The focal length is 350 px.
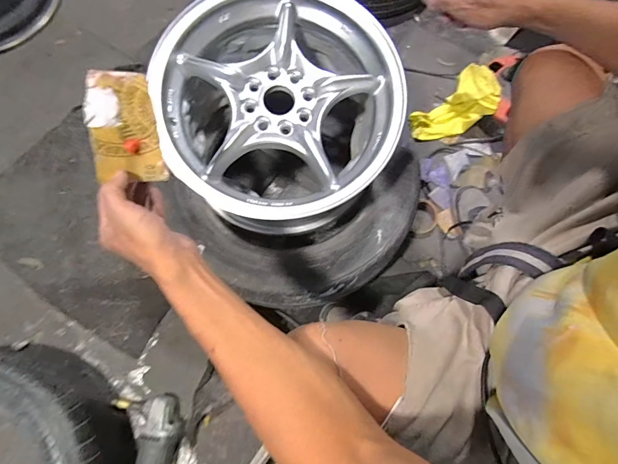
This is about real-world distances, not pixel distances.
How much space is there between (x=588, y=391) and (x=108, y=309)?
0.851 m

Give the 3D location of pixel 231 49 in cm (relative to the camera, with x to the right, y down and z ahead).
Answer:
(-14.4, -33.7, 64.4)

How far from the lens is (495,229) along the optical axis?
531 mm

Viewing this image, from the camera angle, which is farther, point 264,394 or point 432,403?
point 432,403

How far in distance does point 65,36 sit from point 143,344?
0.880 m

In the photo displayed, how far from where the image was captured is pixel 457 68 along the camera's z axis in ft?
3.171

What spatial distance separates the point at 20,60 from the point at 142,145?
93.3 centimetres

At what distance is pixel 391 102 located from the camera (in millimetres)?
564

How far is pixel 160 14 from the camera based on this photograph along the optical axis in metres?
1.010

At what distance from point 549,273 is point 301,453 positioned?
34.0cm

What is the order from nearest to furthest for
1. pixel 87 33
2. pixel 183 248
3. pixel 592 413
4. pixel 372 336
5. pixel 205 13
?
pixel 592 413
pixel 183 248
pixel 372 336
pixel 205 13
pixel 87 33

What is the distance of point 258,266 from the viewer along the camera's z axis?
65.2 centimetres

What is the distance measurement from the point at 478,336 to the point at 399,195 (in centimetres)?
34.0

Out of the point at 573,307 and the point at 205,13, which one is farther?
the point at 205,13

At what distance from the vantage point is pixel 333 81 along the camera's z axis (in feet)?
1.880

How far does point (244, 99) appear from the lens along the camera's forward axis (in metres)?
0.584

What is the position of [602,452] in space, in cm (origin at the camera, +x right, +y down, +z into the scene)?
(16.7, 12.6, 20.0)

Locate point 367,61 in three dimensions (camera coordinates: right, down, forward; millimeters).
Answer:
(101, -295, 605)

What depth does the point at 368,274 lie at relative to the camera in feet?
2.240

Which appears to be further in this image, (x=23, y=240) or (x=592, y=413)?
(x=23, y=240)

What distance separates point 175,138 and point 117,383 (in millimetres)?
540

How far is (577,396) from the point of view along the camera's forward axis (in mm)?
226

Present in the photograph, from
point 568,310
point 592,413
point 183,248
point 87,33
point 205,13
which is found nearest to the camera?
point 592,413
